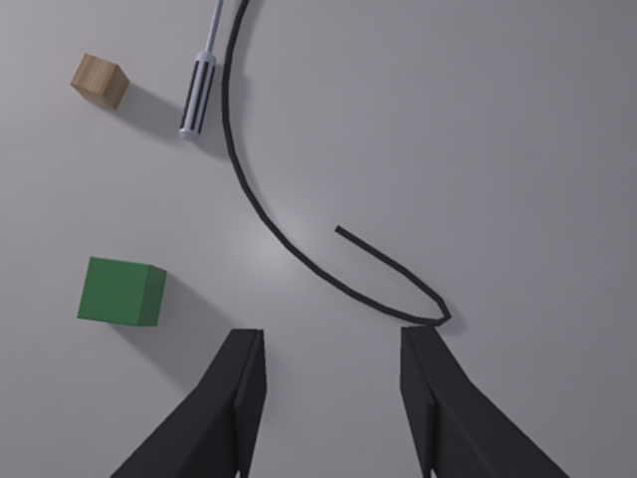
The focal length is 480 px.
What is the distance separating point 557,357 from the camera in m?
0.345

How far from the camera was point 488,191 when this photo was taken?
36.5 cm

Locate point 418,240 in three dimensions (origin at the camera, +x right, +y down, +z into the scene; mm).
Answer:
(74, 1, 357)

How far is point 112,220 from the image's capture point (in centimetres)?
35.3

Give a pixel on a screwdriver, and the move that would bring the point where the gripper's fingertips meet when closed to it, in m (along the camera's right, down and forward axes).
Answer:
[200, 85], offset (-0.090, -0.144, 0.231)

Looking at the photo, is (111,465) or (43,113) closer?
(111,465)

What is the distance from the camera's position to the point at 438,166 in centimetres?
36.7

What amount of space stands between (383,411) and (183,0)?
34.8 centimetres

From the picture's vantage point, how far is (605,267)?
358 mm

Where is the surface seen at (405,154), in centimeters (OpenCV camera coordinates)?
(6.6, -6.4, 36.8)

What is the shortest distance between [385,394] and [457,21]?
0.966ft

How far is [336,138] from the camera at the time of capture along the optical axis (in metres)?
0.369

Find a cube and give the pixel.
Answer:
(100,82)

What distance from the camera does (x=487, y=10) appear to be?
0.391 meters

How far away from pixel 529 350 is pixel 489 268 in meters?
0.064

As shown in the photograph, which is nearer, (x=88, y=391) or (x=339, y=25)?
(x=88, y=391)

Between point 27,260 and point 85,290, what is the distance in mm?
76

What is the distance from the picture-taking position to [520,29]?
38.9cm

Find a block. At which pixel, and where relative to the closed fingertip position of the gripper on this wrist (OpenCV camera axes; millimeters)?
(121, 293), offset (-128, 3, 180)
